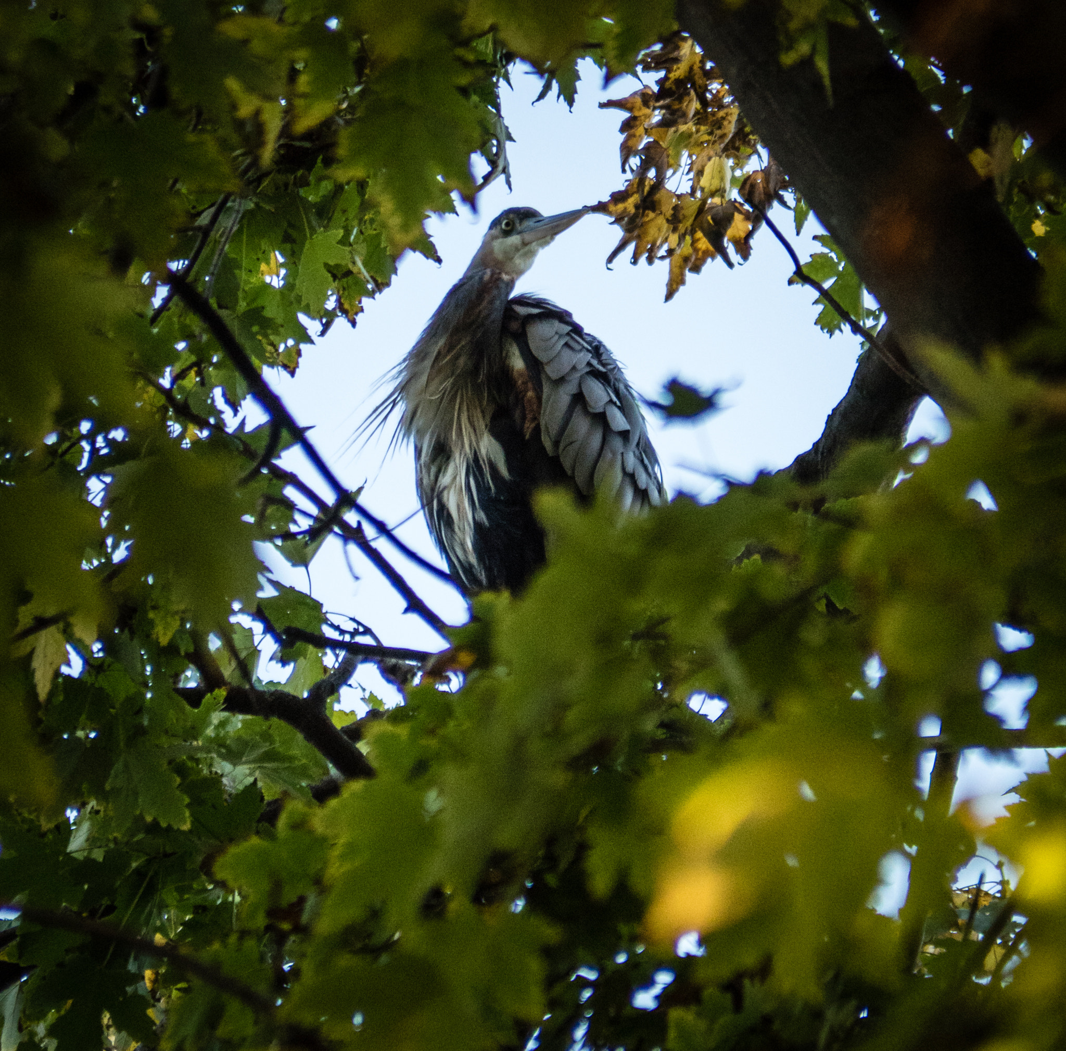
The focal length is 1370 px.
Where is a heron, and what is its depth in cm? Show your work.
Pixel: (512, 413)
Opposite edges: (512, 208), (515, 592)
Size in pixels = √((515 − 512)² + (592 − 208)²) = 384 px
True size ≈ 70.0 cm
Distance from the camera = focal length × true size ÷ size in pixels = 1370 × 70.0 ÷ 384 = 249.7 cm
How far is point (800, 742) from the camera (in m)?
1.111
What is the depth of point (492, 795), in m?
1.125
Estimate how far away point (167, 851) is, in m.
1.575
